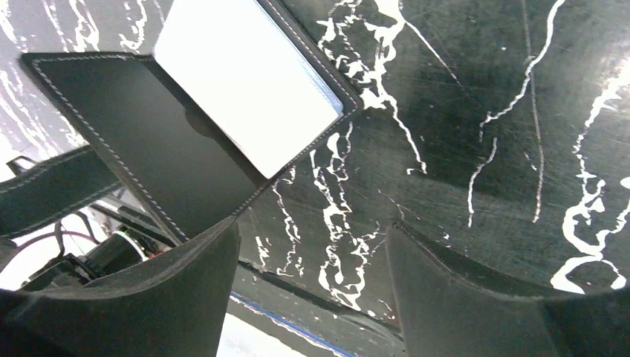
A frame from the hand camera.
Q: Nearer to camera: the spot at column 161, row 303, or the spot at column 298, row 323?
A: The spot at column 161, row 303 is nearer.
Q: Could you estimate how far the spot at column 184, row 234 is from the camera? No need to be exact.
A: I'd say 14 cm.
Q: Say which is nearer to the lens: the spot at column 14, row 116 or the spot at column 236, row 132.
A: The spot at column 236, row 132 is in front.
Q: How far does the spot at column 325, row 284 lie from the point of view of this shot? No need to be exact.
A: Maybe 28 cm.
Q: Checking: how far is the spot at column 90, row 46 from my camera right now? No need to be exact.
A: 25 cm or so.
